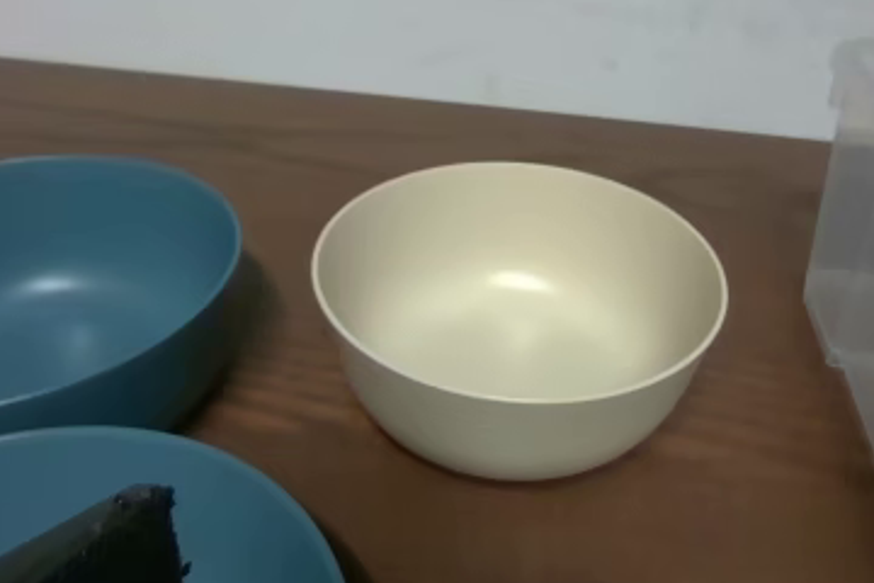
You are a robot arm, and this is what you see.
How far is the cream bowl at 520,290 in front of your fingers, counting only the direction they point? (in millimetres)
268mm
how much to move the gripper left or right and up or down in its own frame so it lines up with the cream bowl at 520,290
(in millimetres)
left by 9mm; down by 120mm
